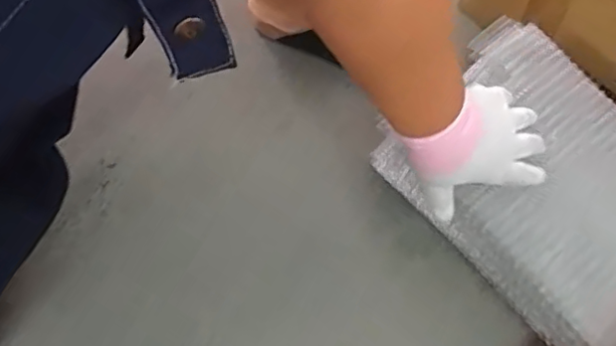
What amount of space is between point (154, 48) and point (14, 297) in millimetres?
335

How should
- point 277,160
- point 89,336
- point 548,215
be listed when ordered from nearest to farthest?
1. point 548,215
2. point 89,336
3. point 277,160

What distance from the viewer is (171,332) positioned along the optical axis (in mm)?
697

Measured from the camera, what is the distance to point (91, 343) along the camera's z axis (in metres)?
0.68

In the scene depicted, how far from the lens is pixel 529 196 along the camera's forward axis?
0.58 metres

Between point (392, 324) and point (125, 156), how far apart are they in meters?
0.37

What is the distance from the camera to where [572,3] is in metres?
0.63

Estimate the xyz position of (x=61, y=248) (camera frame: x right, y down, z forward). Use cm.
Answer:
(-29.0, 8.6, 70.8)

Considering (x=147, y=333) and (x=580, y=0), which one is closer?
(x=580, y=0)

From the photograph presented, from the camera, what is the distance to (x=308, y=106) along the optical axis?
0.75 metres

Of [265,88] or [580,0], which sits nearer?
[580,0]

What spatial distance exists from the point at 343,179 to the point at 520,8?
284mm

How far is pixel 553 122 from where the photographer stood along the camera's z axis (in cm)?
60.3

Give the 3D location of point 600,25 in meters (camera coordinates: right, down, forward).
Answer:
(0.303, -0.155, 0.624)

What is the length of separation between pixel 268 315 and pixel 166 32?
0.51m

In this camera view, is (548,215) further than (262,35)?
No

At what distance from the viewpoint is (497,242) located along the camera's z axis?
0.58 meters

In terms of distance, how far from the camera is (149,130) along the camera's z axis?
746 millimetres

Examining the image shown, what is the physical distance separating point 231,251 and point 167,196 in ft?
0.34

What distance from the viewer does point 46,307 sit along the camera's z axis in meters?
0.69

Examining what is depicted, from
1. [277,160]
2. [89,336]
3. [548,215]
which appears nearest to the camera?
[548,215]

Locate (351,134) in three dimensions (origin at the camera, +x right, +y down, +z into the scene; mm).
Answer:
(52, -49, 739)

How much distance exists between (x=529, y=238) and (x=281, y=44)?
383 millimetres
